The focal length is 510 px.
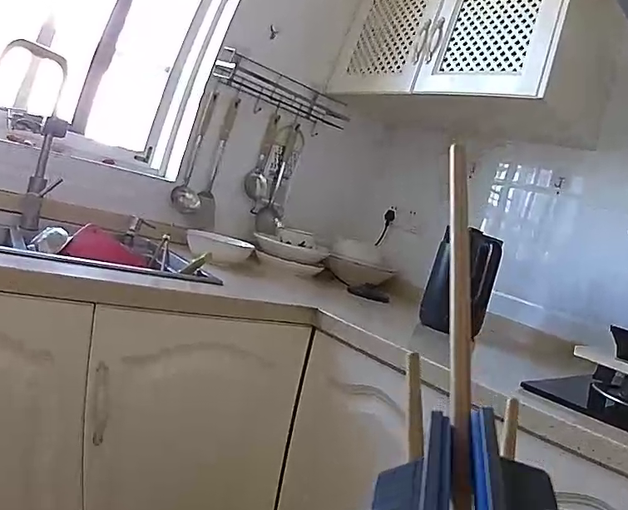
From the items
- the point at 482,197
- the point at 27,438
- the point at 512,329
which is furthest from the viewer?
the point at 482,197

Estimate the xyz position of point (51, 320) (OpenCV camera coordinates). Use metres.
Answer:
(-0.381, 0.081, 0.656)

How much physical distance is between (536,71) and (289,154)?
0.767 meters

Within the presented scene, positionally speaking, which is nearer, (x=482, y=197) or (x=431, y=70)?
(x=431, y=70)

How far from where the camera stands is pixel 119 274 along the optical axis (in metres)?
0.760

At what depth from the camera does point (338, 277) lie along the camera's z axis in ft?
4.822

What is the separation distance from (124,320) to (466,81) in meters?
0.900

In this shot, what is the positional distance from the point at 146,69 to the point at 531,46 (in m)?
0.996

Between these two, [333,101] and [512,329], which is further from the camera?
[333,101]

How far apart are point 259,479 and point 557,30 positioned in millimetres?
1123

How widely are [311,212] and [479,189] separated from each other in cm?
51.8

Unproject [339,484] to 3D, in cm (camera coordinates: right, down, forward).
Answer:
(3.1, 41.0, 86.1)

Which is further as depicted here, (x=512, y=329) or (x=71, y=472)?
(x=512, y=329)

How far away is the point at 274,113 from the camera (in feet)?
4.774

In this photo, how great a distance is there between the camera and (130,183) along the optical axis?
124.7 cm

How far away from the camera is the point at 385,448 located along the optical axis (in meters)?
0.790

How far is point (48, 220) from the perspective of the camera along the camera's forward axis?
1.084 m

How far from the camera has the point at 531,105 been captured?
1029 millimetres

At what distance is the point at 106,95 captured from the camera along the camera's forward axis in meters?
1.263

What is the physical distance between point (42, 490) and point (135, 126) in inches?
37.98

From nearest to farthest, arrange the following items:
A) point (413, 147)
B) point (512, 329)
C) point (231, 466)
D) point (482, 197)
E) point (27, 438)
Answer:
point (27, 438) → point (231, 466) → point (512, 329) → point (482, 197) → point (413, 147)

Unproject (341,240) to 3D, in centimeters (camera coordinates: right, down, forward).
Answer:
(8.1, -4.2, 152.2)

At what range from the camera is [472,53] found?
1128 mm
